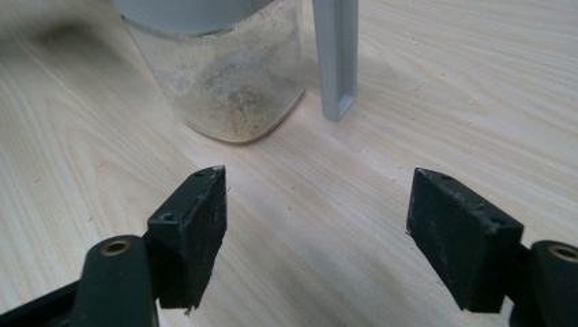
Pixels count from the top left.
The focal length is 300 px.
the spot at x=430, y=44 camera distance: 20.9 cm
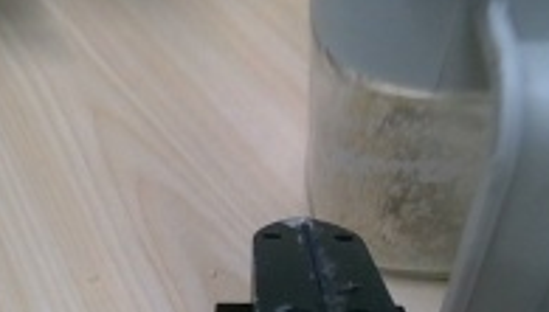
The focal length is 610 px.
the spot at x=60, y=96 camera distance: 22.8 cm
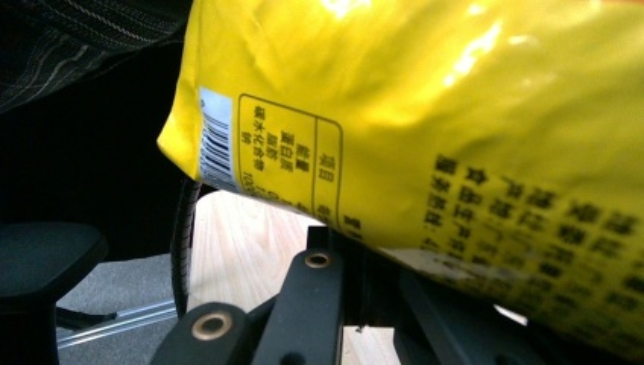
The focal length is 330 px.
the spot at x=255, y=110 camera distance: 7.5 cm
